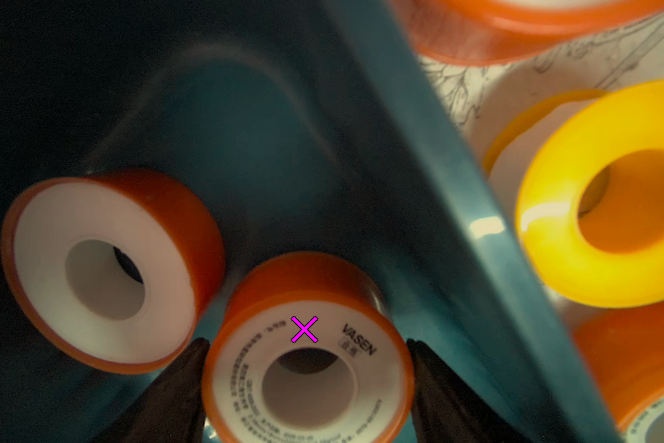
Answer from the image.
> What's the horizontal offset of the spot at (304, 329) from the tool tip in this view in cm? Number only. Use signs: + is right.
-0.2
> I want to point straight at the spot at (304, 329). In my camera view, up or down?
up
